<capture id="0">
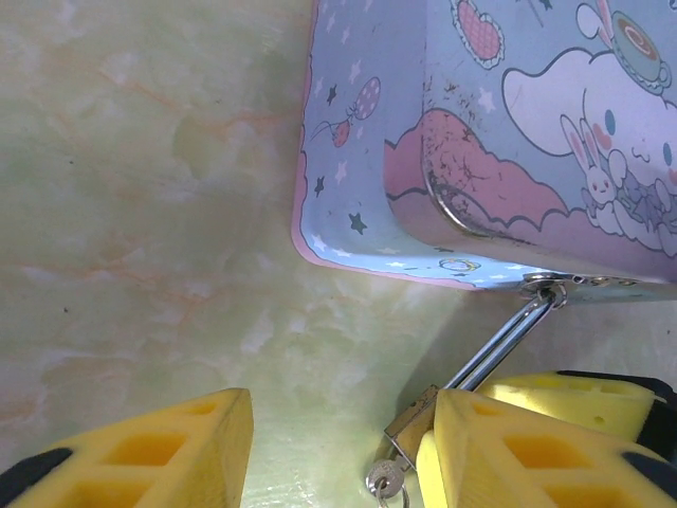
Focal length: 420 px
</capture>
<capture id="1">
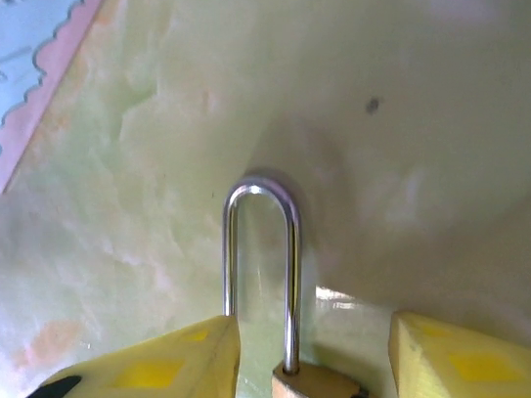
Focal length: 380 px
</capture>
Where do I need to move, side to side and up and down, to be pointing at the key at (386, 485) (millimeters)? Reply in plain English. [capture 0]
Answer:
Move 16 millimeters to the right and 76 millimeters down.
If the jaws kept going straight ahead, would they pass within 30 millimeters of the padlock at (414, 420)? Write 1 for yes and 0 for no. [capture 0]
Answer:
0
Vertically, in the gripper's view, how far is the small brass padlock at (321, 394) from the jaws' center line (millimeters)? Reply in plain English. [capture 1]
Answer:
Moving 21 millimeters down aligns it.
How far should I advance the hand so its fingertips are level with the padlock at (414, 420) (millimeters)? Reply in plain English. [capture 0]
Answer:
About 36 millimeters along the axis.
